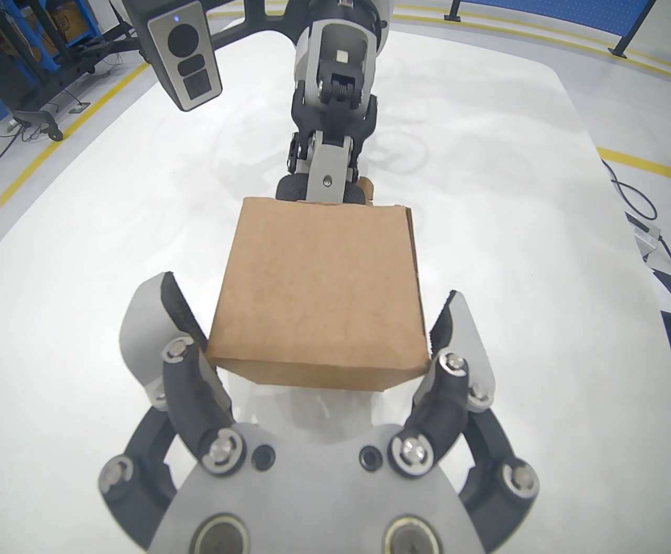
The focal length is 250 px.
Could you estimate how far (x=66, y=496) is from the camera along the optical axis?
0.126 m

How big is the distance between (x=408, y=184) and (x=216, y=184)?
18.9 centimetres

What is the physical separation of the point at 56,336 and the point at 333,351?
0.216 metres

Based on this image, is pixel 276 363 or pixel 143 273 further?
pixel 143 273

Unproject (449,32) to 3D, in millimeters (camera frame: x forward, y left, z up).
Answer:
(1877, -1048, 2018)

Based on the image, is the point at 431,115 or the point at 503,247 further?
the point at 431,115

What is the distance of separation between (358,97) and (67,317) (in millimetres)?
250

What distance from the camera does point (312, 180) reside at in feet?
0.460

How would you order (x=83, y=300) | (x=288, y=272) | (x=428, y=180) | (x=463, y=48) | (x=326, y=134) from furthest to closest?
(x=463, y=48) → (x=428, y=180) → (x=83, y=300) → (x=326, y=134) → (x=288, y=272)

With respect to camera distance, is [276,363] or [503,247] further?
[503,247]

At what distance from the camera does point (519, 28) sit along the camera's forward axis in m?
1.814

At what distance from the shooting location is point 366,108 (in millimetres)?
141

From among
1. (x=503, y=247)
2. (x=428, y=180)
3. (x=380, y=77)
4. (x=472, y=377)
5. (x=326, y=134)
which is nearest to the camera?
(x=472, y=377)

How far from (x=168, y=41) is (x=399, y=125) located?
248 millimetres

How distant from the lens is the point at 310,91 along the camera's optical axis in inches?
5.14

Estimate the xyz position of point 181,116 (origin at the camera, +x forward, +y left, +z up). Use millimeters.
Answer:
(297, 171, 203)

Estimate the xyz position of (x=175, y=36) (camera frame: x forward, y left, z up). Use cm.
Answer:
(12.5, 7.9, 13.3)

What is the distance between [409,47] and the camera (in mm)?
395

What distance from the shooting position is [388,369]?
0.294 feet

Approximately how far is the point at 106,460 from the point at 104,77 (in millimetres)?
2753

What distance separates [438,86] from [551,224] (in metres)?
0.250

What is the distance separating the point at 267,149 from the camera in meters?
0.268

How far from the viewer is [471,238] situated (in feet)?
0.709
